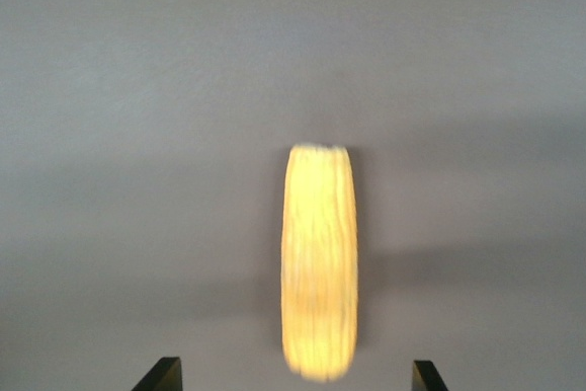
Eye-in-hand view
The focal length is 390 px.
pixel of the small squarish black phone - not found
jaws-to-cob located at [321, 260] translation - right 0.8 centimeters, up 3.0 centimeters, forward 7.8 centimeters
